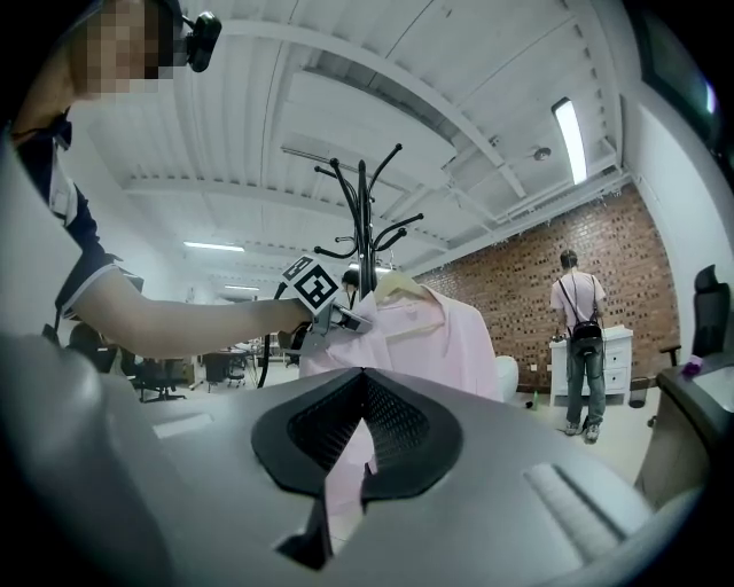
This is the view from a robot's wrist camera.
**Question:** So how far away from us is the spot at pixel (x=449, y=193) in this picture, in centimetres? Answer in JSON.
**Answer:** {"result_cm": 173.1}

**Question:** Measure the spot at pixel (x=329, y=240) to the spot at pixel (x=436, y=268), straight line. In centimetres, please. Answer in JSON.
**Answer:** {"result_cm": 244.7}

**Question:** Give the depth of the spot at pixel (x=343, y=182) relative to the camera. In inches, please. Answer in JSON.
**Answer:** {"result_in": 14.5}

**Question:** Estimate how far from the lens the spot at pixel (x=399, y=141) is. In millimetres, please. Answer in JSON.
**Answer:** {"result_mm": 1165}

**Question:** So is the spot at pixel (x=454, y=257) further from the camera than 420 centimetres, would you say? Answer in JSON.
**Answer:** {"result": false}

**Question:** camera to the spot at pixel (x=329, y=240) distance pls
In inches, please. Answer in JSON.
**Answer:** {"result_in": 134.6}

